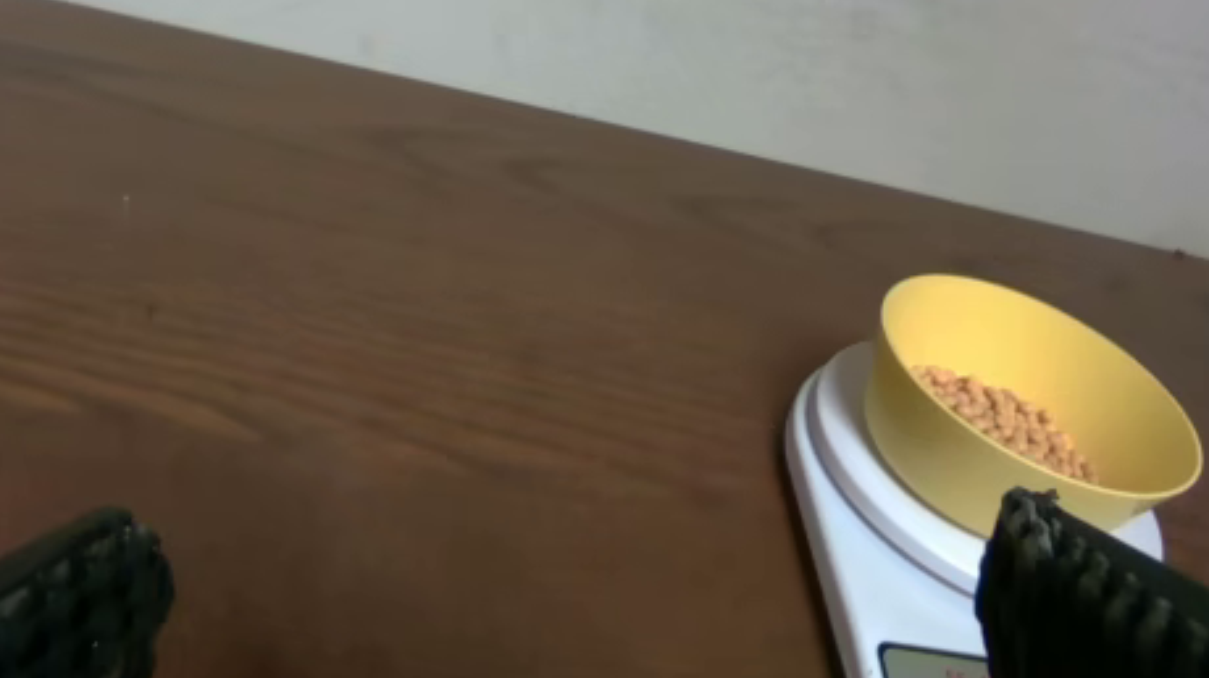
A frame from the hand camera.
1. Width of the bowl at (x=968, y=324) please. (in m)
about 0.111 metres
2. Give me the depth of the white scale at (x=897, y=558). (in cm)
about 30.3 centimetres
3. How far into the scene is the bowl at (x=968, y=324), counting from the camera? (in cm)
about 37.0 centimetres
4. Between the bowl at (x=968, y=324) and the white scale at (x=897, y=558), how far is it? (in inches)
about 4.6 inches
